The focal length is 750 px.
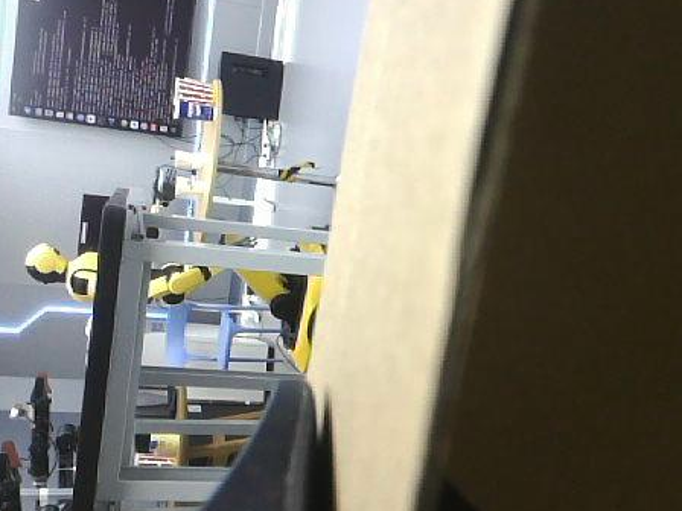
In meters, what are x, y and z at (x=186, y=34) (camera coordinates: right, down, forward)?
(-1.317, -1.893, 6.362)

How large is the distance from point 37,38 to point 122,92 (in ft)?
2.56

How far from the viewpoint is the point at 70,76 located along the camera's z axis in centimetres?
624.7

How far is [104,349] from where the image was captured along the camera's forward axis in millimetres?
1961

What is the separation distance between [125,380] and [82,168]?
485.2cm

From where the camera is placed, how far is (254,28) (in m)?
6.48

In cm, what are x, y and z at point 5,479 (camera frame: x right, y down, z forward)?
(-95.5, 63.9, 215.7)

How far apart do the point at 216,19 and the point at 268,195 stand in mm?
1676

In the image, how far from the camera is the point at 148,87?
6.38m

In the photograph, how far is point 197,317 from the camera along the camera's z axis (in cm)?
592.9

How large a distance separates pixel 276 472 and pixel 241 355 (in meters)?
5.98

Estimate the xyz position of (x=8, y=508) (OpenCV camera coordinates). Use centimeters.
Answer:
(-95.0, 72.5, 217.0)

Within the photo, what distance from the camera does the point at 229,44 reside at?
646.6 centimetres

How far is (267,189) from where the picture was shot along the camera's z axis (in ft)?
19.79

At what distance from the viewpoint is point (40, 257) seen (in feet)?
15.81

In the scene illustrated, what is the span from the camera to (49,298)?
6607 millimetres
